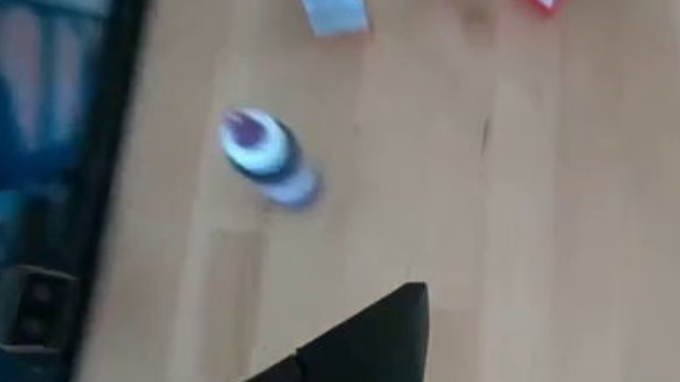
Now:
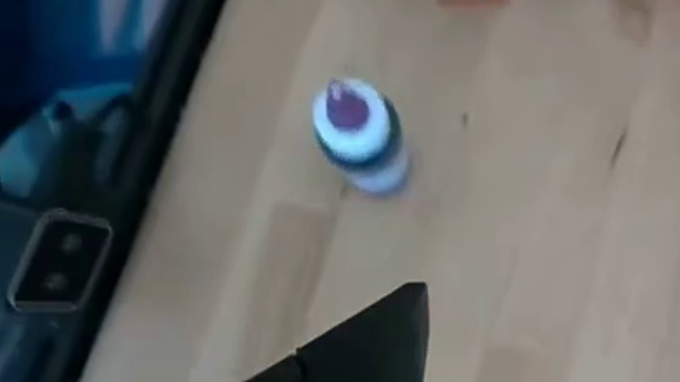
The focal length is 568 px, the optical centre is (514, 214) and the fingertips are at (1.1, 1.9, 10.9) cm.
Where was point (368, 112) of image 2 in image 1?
[266, 131]
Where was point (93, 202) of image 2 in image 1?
[51, 260]
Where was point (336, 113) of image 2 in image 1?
[239, 135]
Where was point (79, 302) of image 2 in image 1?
[57, 345]
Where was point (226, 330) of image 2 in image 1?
[189, 343]
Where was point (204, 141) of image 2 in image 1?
[140, 193]
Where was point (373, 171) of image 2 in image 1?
[282, 179]
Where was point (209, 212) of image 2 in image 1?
[154, 249]
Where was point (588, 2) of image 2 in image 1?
[439, 23]
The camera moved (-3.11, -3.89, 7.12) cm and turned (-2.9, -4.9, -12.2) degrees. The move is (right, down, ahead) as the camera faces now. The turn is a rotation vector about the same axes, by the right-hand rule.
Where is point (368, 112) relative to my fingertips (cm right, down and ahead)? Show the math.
Match in image 1: (266, 131)
Lens distortion: small
Without the rotation = (266, 131) rotated by (2.9, 4.9, 12.2) degrees = (345, 60)
Disparity in y = 60 - 112 = -52 px
Pixels from centre = 60 - 214 = -154 px
Depth = (focal length × move down - pixels from centre × move ahead) / disparity = (568 × (-3.89) - (-154) × 7.12) / (-52) = (-2209.52 - (-1096.48)) / (-52) = -1113.04 / (-52) = 21.4 cm
Right of the camera = (x - centre x) × depth / focal length = (368 - 514) × 21.4 / 568 = -5.5 cm
Down from the camera = (y - centre y) × depth / focal length = (112 - 214) × 21.4 / 568 = -3.8 cm
From the fingertips = (right, down, depth) - fingertips = (-5.5, -3.8, 21.4) - (1.1, 1.9, 10.9) = (-6.6, -5.7, 10.5) cm
Would the fingertips close on that exact spot? no
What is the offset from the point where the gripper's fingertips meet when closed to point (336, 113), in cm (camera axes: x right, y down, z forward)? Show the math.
Match in image 1: (239, 135)
Lens distortion: small
Without the rotation = (239, 135) rotated by (2.9, 4.9, 12.2) degrees = (319, 59)
Disparity in y = 59 - 113 = -54 px
Pixels from centre = 59 - 214 = -155 px
Depth = (focal length × move down - pixels from centre × move ahead) / disparity = (568 × (-3.89) - (-155) × 7.12) / (-54) = (-2209.52 - (-1103.6)) / (-54) = -1105.92 / (-54) = 20.5 cm
Right of the camera = (x - centre x) × depth / focal length = (336 - 514) × 20.5 / 568 = -6.4 cm
Down from the camera = (y - centre y) × depth / focal length = (113 - 214) × 20.5 / 568 = -3.6 cm
From the fingertips = (right, down, depth) - fingertips = (-6.4, -3.6, 20.5) - (1.1, 1.9, 10.9) = (-7.5, -5.5, 9.6) cm
Would the fingertips close on that exact spot? no
